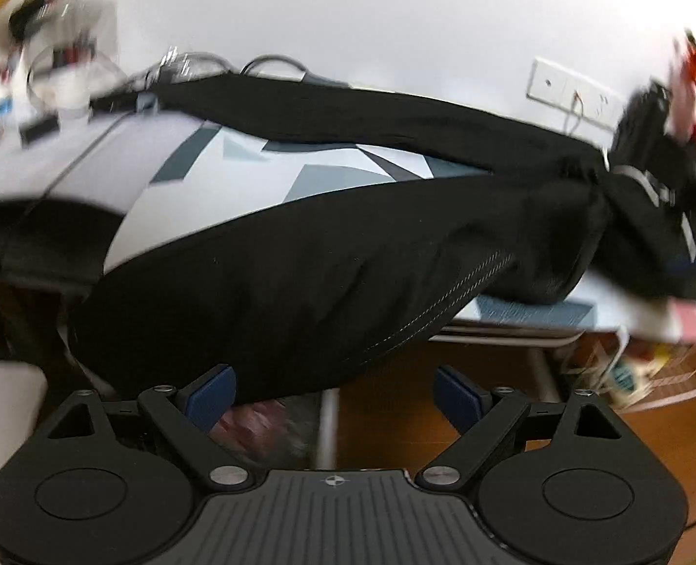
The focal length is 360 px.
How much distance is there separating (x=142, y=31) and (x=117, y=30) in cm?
6.0

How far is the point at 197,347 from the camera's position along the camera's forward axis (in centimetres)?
21.3

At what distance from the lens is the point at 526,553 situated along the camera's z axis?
38 millimetres

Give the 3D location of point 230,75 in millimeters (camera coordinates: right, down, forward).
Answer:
(-188, -341, 505)

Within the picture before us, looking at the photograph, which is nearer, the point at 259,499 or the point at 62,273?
the point at 259,499

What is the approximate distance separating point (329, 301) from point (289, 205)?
78 millimetres

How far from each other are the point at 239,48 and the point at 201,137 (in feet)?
1.23

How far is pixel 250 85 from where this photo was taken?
1.602 feet

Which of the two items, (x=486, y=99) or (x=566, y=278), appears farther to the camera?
(x=486, y=99)

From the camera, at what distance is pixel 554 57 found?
569mm

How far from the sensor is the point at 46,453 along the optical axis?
0.165 ft

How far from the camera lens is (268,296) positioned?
0.21 metres

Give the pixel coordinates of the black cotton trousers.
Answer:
[544,221]

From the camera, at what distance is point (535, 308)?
0.871 ft

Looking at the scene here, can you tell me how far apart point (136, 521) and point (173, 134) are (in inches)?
16.53

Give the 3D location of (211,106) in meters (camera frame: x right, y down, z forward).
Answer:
(-0.178, -0.234, 0.417)

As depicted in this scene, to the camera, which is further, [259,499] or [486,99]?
[486,99]

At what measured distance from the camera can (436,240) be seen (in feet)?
0.78
